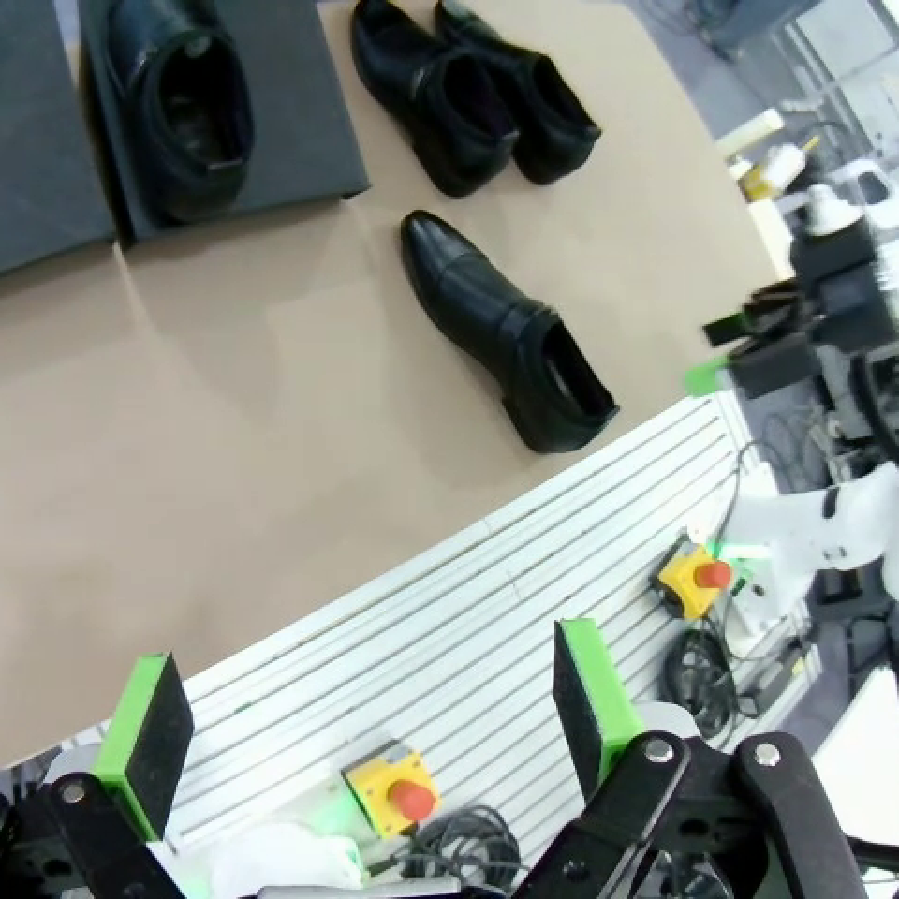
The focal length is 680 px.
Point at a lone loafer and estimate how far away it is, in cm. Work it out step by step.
Location: (508, 338)
Edge pixels: (414, 212), (588, 440)
Size in the image = √((588 - 414)² + (440 - 212)²) = 287 px
Physical size ≈ 26.9 cm
Distance = focal length × physical size / size in the image = 680 × 26.9 / 287 = 63.7 cm
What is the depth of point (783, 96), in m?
2.72
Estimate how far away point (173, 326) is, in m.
0.55
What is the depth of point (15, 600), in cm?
47.5
